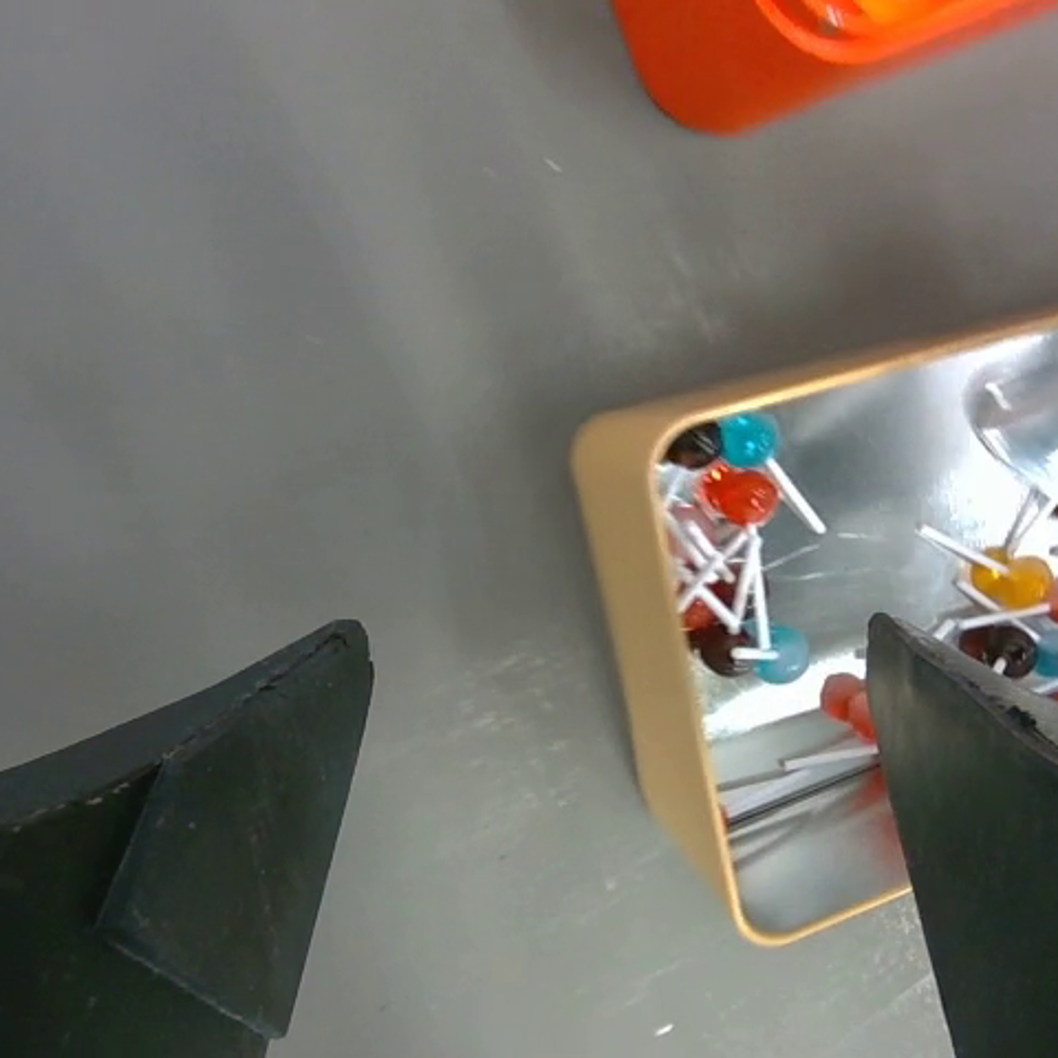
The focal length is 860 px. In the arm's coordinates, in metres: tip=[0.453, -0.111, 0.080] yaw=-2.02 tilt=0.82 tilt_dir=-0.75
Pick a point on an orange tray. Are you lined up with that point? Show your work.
Orange tray: pixel (721, 65)
Where the gripper would land if it went straight down: (541, 588)
Error right in the image ≈ 0.029 m
Error up in the image ≈ 0.108 m
Image right, in the arm's axes = (cos(yaw), sin(yaw)) = (cos(-2.02), sin(-2.02)) = (-0.434, -0.901)
Image up, in the arm's axes = (-sin(yaw), cos(yaw)) = (0.901, -0.434)
Move = error right * image right + error up * image up = 0.029 * (-0.434, -0.901) + 0.108 * (0.901, -0.434) = (0.085, -0.073) m
New position = tip + move = (0.453, -0.111) + (0.085, -0.073) = (0.538, -0.184) m
Length of the move = sqrt(0.085^2 + (-0.073)^2) = 0.112 m
Lined up (within 0.02 m)? 0.112 >= 0.02, so no
